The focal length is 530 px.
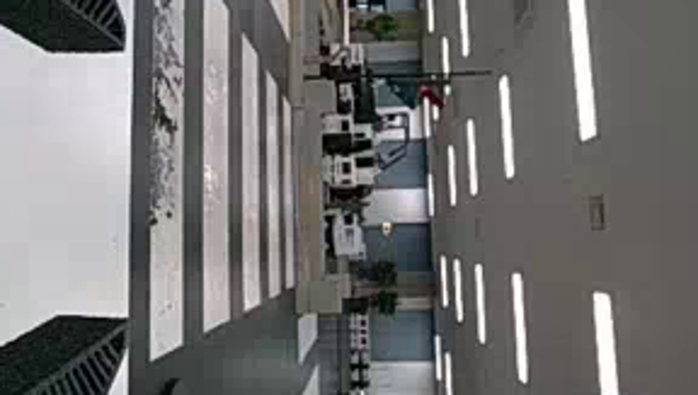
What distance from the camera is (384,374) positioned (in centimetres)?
1472.8

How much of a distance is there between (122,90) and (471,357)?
31.909ft

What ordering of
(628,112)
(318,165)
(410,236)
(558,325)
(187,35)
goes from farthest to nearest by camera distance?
(410,236)
(318,165)
(558,325)
(628,112)
(187,35)

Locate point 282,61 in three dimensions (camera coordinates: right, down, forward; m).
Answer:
(-0.779, -1.576, 6.021)

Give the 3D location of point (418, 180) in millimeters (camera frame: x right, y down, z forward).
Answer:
(1904, -489, 14903)

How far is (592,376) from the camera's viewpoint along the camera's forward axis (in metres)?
4.250

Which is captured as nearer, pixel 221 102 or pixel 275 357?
pixel 221 102

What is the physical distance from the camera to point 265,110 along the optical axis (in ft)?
16.411

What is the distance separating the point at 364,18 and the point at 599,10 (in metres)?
11.009

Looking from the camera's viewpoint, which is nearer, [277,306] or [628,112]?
[628,112]

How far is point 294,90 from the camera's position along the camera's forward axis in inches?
259.84

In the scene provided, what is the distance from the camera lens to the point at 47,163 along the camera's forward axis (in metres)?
0.463

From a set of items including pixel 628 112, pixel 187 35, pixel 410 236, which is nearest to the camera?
pixel 187 35

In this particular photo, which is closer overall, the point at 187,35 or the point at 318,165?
the point at 187,35

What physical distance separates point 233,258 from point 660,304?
2.725 metres

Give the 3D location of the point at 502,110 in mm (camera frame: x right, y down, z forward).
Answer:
(1921, -1104, 6703)

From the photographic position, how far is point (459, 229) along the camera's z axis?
33.818 ft

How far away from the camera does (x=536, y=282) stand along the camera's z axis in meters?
5.665

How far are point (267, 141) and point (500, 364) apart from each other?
15.262ft

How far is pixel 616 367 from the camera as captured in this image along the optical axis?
3822 mm

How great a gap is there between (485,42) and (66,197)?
768.3cm

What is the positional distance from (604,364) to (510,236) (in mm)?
2796

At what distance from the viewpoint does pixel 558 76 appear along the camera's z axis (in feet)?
15.743
